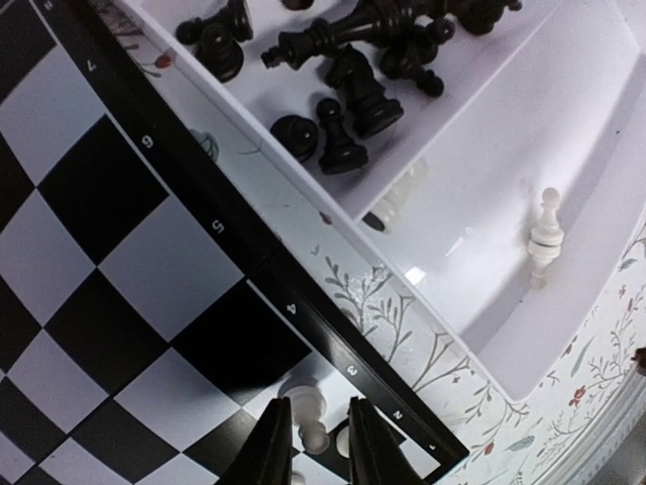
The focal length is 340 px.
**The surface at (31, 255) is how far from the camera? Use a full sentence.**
The surface at (31, 255) has a depth from the camera of 8.0 centimetres.

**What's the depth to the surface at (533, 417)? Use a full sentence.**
The surface at (533, 417) appears at a camera distance of 16.8 centimetres.

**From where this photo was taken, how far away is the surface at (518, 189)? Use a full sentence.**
The distance between the lens and the surface at (518, 189) is 13.3 centimetres.

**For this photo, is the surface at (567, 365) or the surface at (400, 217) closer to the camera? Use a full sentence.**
Comparing the surface at (567, 365) and the surface at (400, 217), the smaller distance from the camera belongs to the surface at (400, 217).

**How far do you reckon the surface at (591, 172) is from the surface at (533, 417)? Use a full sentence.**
The estimated distance from the surface at (533, 417) to the surface at (591, 172) is 15.2 centimetres.

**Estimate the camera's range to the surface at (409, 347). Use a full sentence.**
The range from the camera to the surface at (409, 347) is 13.4 centimetres.

